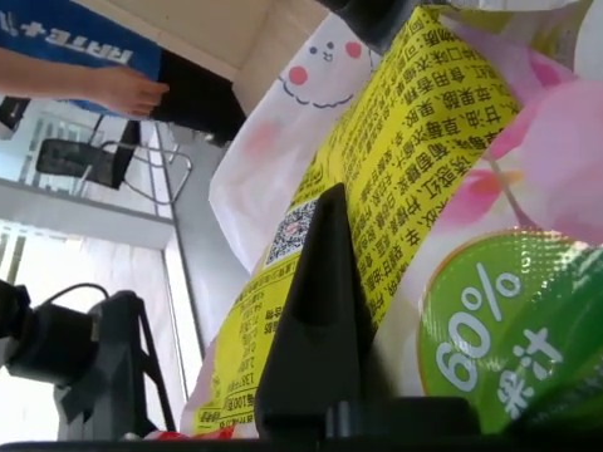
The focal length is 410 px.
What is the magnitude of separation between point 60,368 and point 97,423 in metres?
0.077

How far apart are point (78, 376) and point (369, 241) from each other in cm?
48.9

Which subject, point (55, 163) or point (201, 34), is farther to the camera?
point (55, 163)

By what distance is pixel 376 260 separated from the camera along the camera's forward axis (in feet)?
0.291

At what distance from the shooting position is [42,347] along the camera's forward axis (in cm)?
44.5

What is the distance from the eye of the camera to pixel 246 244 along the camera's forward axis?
0.254 metres

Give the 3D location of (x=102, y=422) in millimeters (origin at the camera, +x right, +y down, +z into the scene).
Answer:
(-201, 200, 426)

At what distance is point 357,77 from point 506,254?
21.3 cm

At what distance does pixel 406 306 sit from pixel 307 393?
0.023 meters

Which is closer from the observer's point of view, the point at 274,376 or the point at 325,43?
the point at 274,376

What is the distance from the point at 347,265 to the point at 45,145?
2.986 m

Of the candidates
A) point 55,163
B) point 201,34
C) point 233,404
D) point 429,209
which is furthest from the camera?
point 55,163

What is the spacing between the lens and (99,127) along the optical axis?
8.592 feet

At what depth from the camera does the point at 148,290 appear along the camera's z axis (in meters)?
2.491

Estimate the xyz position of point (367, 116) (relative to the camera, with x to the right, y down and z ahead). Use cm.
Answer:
(1.8, -3.0, 11.0)

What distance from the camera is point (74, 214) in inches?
93.49

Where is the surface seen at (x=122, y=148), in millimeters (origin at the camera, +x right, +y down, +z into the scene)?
(-1050, -457, 2474)

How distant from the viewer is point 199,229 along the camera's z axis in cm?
223.6

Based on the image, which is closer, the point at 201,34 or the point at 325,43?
the point at 325,43

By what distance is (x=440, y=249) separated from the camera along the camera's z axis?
0.069 meters

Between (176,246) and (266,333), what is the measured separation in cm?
239.9

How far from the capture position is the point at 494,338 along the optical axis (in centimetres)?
5.9

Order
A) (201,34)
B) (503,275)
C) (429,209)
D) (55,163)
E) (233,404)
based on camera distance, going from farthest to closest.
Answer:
(55,163) > (201,34) > (233,404) > (429,209) > (503,275)
